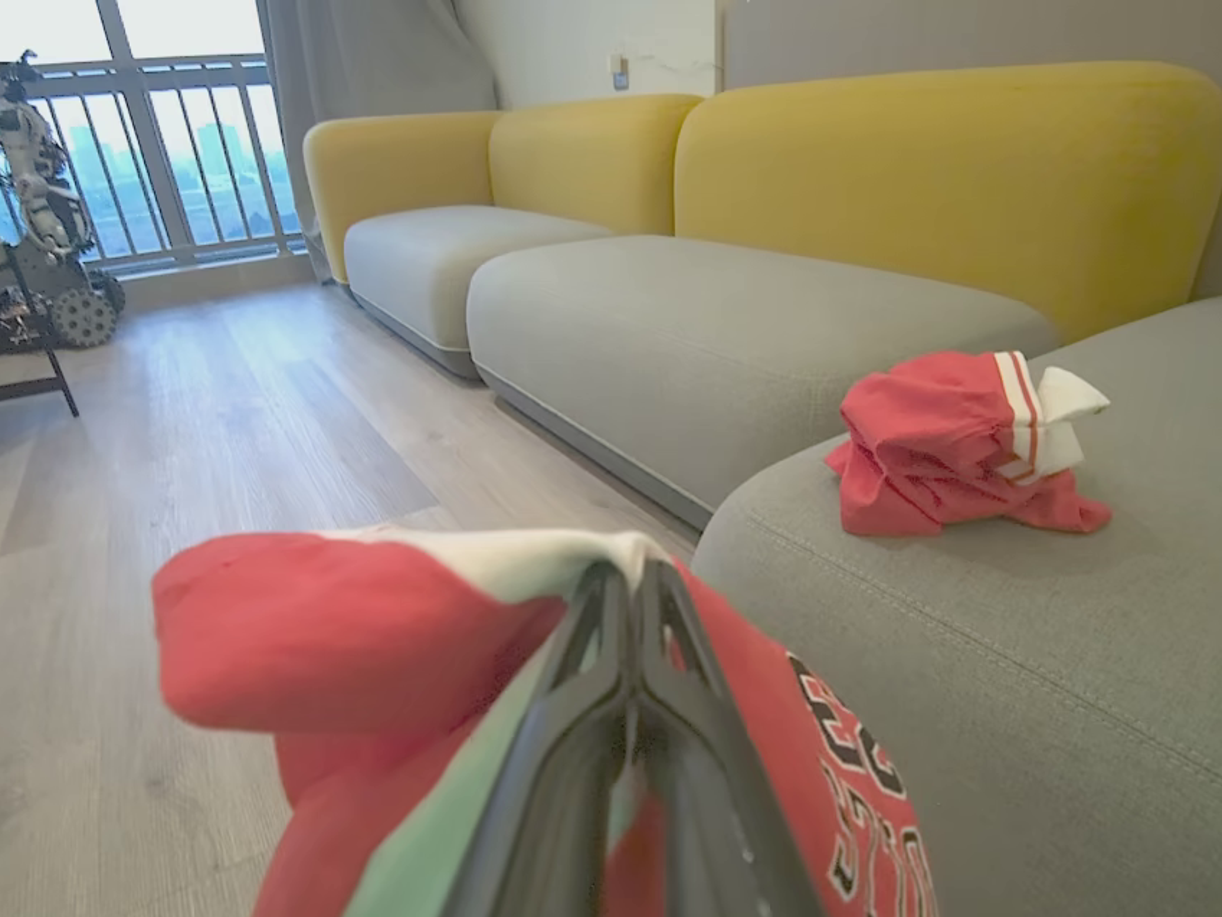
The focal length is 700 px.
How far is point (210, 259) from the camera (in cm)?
324.2
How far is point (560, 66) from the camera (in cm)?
271.9
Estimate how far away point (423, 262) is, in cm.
185.2
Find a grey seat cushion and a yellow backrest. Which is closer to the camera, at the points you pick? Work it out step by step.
Grey seat cushion: at (1214, 707), depth ≈ 34.8 cm
Yellow backrest: at (1016, 182), depth ≈ 110.8 cm
Depths: 34.8 < 110.8
Closer to the camera: grey seat cushion
